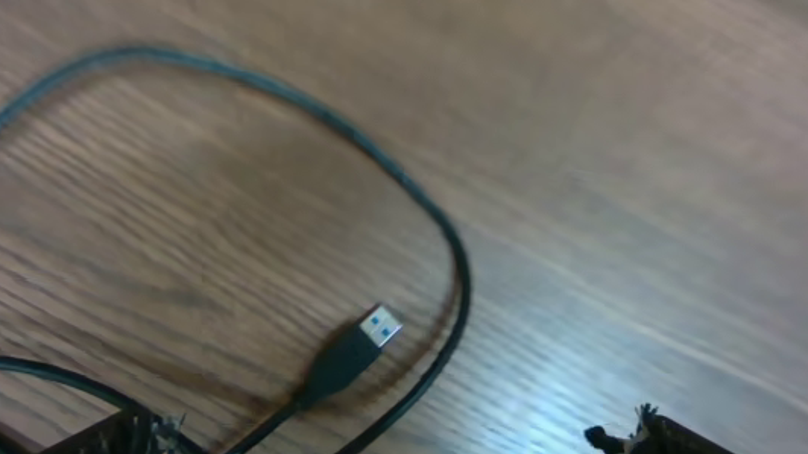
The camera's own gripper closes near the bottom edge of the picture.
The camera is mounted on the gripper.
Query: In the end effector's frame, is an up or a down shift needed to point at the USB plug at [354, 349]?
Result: Down.
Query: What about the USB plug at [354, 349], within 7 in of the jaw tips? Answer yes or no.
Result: Yes.
